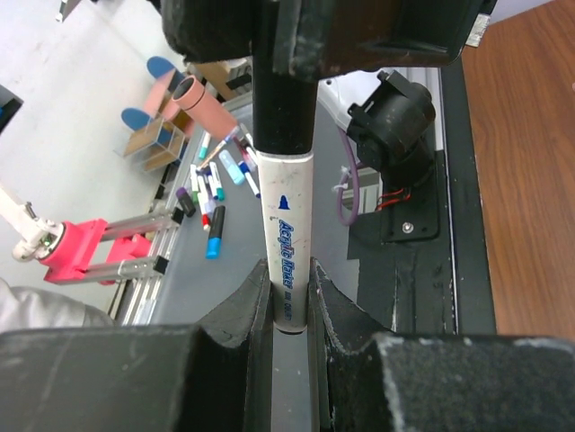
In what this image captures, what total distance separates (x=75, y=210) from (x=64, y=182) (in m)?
0.169

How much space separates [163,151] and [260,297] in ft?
7.627

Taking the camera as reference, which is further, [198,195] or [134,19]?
[134,19]

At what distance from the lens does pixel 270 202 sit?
3.80 inches

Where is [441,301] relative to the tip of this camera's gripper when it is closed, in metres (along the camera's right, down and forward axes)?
(0.159, 0.068, 0.227)

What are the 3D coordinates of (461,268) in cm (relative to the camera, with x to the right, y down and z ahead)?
(18.2, 5.1, 38.4)

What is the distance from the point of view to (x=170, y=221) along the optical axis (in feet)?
2.347

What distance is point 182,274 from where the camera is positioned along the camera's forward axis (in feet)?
2.102

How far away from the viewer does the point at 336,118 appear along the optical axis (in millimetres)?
380

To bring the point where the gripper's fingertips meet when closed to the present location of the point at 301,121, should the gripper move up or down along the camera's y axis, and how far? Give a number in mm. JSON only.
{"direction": "up", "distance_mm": 40}

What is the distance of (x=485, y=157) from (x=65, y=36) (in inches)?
99.13

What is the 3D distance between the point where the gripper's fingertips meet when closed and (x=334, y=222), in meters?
0.359

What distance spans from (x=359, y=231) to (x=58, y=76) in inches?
90.61

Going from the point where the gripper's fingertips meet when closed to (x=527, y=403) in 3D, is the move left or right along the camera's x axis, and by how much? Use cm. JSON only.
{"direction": "right", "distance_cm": 2.2}

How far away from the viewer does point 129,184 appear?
2.339 metres

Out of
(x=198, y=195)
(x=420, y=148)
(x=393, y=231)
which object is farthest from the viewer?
(x=198, y=195)

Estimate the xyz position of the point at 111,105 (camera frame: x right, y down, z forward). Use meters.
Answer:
(-1.190, -0.753, 2.280)

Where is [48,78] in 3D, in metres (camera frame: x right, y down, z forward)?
(-1.404, -0.812, 1.986)

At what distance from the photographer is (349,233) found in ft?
1.575

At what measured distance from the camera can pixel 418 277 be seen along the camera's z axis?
1.318 feet

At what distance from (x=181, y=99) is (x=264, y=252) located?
0.365 metres

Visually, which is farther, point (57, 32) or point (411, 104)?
point (57, 32)

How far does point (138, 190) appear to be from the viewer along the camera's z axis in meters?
2.386

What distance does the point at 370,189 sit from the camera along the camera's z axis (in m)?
0.495

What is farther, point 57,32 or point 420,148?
point 57,32

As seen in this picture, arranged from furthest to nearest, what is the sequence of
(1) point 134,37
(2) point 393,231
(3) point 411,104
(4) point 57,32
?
1. (1) point 134,37
2. (4) point 57,32
3. (2) point 393,231
4. (3) point 411,104

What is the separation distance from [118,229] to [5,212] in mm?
211
